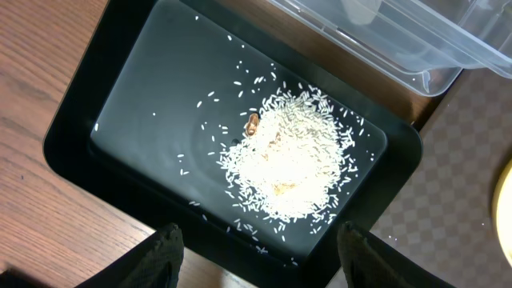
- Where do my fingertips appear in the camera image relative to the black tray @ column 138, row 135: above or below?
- below
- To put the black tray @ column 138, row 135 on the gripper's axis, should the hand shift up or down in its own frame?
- down
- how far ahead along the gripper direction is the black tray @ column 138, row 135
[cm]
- 15.6 centimetres
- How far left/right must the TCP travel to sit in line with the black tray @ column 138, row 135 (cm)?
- 11.4 centimetres left
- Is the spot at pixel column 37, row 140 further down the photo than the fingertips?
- no
